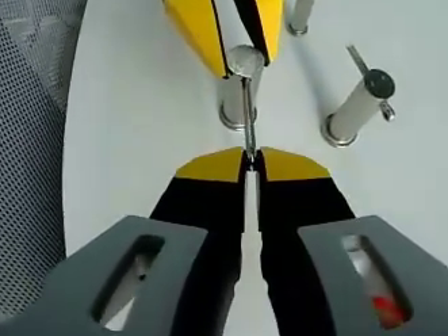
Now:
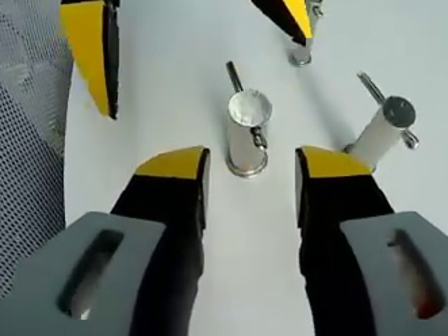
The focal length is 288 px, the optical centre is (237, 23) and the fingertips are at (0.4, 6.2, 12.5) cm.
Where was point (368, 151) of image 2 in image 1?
[351, 118]
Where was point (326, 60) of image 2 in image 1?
[320, 30]
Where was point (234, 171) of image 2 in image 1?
[226, 123]
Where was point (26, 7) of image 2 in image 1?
out of view
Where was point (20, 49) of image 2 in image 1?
[30, 3]
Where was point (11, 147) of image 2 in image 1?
[15, 97]
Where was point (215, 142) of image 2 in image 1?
[210, 98]
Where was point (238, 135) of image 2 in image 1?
[231, 91]
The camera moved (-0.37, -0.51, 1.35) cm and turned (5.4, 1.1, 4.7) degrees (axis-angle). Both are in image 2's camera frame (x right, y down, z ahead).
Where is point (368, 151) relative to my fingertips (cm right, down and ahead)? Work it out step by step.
Match in image 1: (351, 118)
Lens distortion: too large to triangulate
Estimated depth ≈ 13.2 cm
Right of the camera ≈ 7.0 cm
Down from the camera ≈ 6.8 cm
Offset = (right, down, depth) − fingertips = (7.0, 6.8, 13.2) − (0.4, 6.2, 12.5) = (6.6, 0.6, 0.7) cm
Would the fingertips close on that exact spot? no
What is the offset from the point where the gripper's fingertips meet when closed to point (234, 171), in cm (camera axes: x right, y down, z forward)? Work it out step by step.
Match in image 1: (226, 123)
Lens distortion: too large to triangulate
Estimated depth ≈ 15.8 cm
Right of the camera ≈ -0.2 cm
Down from the camera ≈ 8.9 cm
Offset = (right, down, depth) − fingertips = (-0.2, 8.9, 15.8) − (0.4, 6.2, 12.5) = (-0.6, 2.7, 3.3) cm
Would the fingertips close on that exact spot? no
